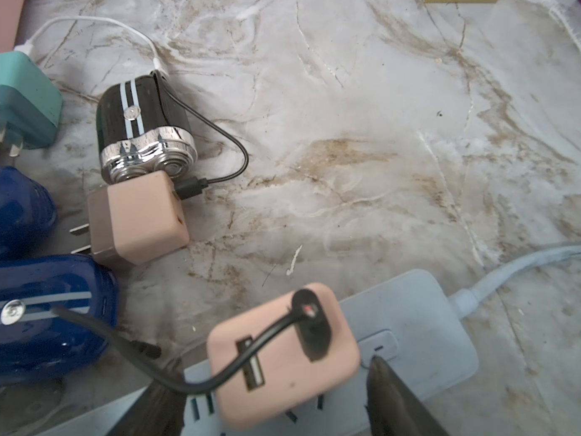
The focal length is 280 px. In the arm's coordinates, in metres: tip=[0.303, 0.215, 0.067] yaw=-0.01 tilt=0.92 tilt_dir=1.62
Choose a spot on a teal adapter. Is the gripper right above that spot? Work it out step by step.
Teal adapter: at (16, 99)
Where the gripper would land: (277, 372)
Offset right in the picture: about -0.166 m
Offset up in the picture: about 0.138 m
Picture right, in the arm's axes = (cos(yaw), sin(yaw)) = (cos(-0.01), sin(-0.01)) = (1.000, -0.010)
Picture up, in the arm's axes = (-sin(yaw), cos(yaw)) = (0.010, 1.000)
Move = offset right * picture right + offset up * picture up = -0.166 * (1.000, -0.010) + 0.138 * (0.010, 1.000) = (-0.165, 0.140) m
Goal = tip + move = (0.303, 0.215) + (-0.165, 0.140) = (0.138, 0.355) m
Length of the move = sqrt((-0.165)^2 + 0.140^2) = 0.216 m
Lined up (within 0.02 m)? 0.216 >= 0.02, so no
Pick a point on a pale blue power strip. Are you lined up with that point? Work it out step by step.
Pale blue power strip: at (406, 326)
Where the gripper would land: (277, 372)
Offset right in the picture: about 0.055 m
Offset up in the picture: about 0.017 m
Picture right, in the arm's axes = (cos(yaw), sin(yaw)) = (cos(-0.01), sin(-0.01)) = (1.000, -0.010)
Picture up, in the arm's axes = (-sin(yaw), cos(yaw)) = (0.010, 1.000)
Move = offset right * picture right + offset up * picture up = 0.055 * (1.000, -0.010) + 0.017 * (0.010, 1.000) = (0.055, 0.016) m
Goal = tip + move = (0.303, 0.215) + (0.055, 0.016) = (0.358, 0.231) m
Length of the move = sqrt(0.055^2 + 0.016^2) = 0.057 m
Lined up (within 0.02 m)? 0.057 >= 0.02, so no
